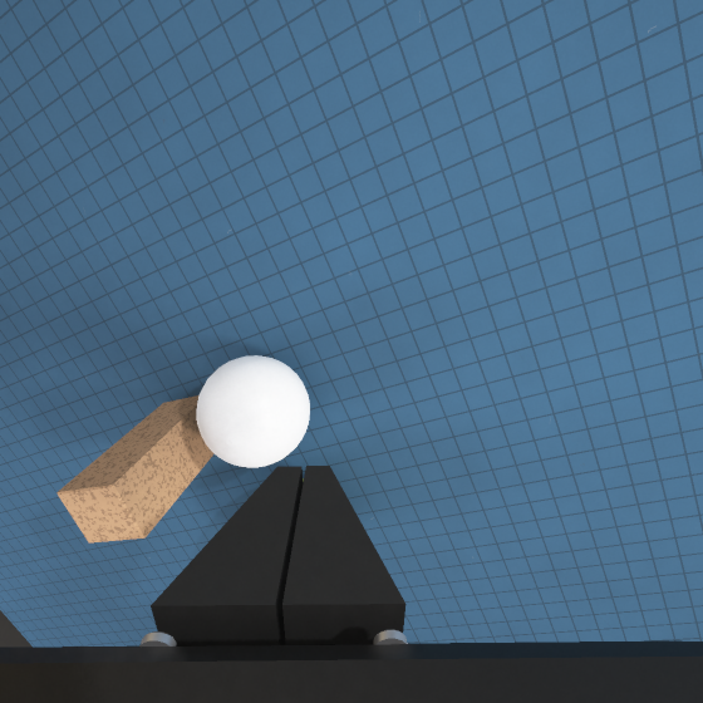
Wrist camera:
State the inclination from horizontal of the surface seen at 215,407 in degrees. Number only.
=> 36
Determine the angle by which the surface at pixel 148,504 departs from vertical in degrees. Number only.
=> 0
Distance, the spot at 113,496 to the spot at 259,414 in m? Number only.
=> 0.070
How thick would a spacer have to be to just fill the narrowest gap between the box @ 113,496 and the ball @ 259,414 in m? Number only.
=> 0.015
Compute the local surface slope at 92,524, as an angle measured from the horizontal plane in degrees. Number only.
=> 0
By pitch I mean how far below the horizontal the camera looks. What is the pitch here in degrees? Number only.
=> 63
